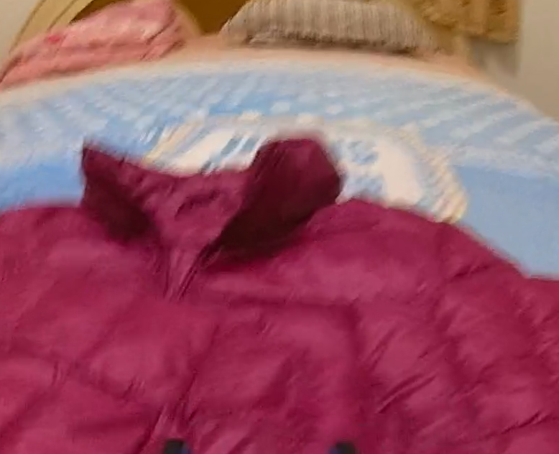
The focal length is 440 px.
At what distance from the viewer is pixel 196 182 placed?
1.157ft

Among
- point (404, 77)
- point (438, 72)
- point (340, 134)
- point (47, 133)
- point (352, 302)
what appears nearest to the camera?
point (352, 302)

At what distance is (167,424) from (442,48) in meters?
1.704

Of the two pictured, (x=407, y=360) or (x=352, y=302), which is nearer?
(x=407, y=360)

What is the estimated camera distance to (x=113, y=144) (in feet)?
1.658

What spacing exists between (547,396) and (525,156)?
17.94 inches

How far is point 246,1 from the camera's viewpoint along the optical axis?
1.497m

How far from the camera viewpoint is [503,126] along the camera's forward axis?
64.4 cm

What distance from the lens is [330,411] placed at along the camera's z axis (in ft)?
0.493

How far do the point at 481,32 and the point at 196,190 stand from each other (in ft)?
5.116

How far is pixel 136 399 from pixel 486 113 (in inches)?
29.12

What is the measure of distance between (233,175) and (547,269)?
0.259 meters

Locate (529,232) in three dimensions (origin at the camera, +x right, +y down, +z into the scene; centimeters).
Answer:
(21.8, -0.8, 34.4)

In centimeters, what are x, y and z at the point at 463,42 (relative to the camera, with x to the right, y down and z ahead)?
(69.3, -75.0, 148.6)

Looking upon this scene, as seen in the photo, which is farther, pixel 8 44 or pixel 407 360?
pixel 8 44

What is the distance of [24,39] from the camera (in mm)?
1556

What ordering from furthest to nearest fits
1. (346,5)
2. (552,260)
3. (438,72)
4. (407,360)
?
(346,5) > (438,72) > (552,260) > (407,360)

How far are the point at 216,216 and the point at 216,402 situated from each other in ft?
0.581

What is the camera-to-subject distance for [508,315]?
0.194m

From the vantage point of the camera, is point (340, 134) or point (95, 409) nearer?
point (95, 409)

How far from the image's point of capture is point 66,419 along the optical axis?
0.146m

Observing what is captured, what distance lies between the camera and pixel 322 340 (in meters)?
0.188

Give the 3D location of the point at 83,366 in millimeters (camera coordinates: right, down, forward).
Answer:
(-86, 58, 172)
